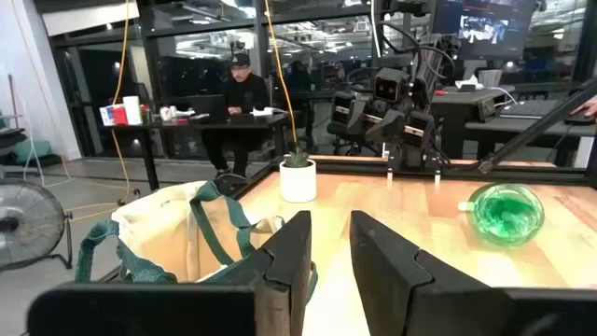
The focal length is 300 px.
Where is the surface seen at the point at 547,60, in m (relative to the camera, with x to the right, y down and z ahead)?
(2.414, -1.088, 2.934)

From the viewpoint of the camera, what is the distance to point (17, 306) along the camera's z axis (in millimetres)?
1610

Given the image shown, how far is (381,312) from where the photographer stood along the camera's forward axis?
0.07m

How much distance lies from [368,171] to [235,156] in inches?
80.99

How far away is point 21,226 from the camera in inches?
72.90

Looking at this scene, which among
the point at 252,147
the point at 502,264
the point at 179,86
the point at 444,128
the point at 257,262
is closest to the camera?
the point at 257,262

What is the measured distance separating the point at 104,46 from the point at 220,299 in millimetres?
5135

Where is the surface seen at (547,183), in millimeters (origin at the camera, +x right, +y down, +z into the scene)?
(530, 27, 644)

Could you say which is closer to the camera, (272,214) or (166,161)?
(272,214)

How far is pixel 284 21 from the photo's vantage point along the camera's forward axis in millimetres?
3427

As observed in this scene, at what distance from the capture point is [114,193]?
3.08 meters

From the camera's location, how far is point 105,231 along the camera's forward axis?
228mm

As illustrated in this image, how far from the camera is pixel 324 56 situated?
3454 mm

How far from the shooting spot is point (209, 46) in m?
3.70

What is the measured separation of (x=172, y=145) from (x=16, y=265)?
250.4cm

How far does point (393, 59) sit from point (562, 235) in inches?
16.03

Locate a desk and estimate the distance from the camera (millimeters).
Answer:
[244,121], 2244 millimeters

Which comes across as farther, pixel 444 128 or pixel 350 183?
pixel 444 128
